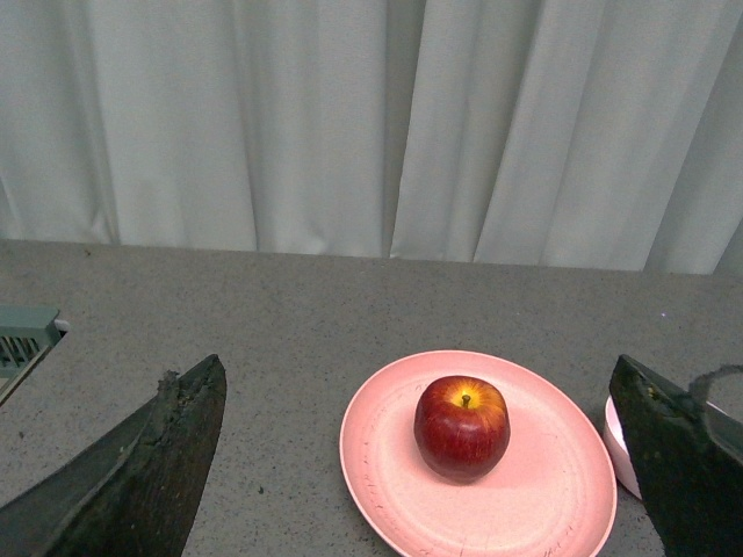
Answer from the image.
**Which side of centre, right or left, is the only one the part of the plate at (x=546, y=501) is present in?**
right

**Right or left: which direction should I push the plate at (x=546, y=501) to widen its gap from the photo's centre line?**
right

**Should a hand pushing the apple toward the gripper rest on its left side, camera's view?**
no

